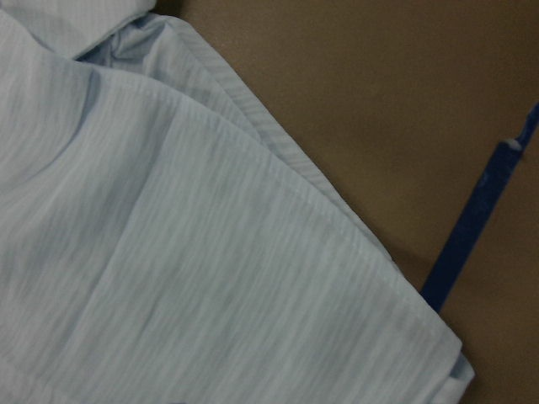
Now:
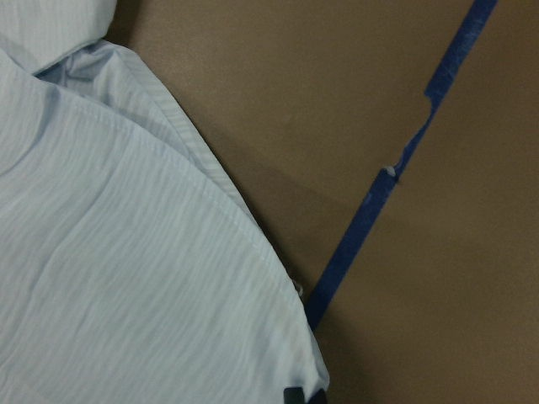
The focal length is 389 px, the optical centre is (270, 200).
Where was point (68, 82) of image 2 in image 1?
[114, 64]
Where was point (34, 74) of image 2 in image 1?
[75, 58]
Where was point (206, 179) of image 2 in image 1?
[283, 166]
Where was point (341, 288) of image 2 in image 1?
[456, 289]
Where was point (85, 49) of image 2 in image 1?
[133, 24]
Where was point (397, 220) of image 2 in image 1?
[523, 203]
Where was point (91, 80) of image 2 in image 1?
[140, 59]
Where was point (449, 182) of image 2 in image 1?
out of view
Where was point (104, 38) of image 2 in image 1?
[153, 11]
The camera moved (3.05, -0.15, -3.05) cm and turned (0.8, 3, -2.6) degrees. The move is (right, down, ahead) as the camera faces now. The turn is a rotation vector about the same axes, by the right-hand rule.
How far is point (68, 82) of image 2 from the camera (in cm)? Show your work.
Same point in image 1: (114, 64)
Lens distortion: small
Corrected for the turn = (114, 64) rotated by (-0.8, -3, 2.6) degrees = (97, 60)
Disparity in x = 97 - 68 = 29 px
Pixels from centre = 97 - 270 = -173 px
Depth = (focal length * move right - pixels from centre * move ahead) / disparity = (389 * 3.05 - (-173) * (-3.05)) / 29 = (1186.45 - 527.65) / 29 = 658.8 / 29 = 22.7 cm
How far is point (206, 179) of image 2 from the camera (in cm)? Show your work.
Same point in image 1: (283, 166)
Lens distortion: small
Corrected for the turn = (283, 166) rotated by (-0.8, -3, 2.6) degrees = (264, 172)
Disparity in x = 264 - 206 = 58 px
Pixels from centre = 264 - 270 = -6 px
Depth = (focal length * move right - pixels from centre * move ahead) / disparity = (389 * 3.05 - (-6) * (-3.05)) / 58 = (1186.45 - 18.3) / 58 = 1168.15 / 58 = 20.1 cm
